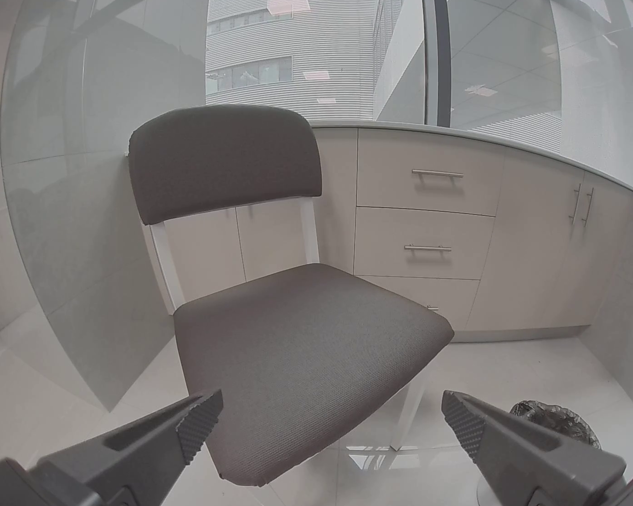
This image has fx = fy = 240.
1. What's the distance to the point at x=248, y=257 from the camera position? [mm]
789 mm
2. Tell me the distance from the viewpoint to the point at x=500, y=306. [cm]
73.5 cm
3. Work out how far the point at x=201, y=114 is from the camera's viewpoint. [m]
0.381 m
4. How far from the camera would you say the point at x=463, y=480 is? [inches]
14.4 in
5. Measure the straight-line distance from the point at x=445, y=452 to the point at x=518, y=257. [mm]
676 mm
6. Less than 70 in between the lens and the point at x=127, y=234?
yep
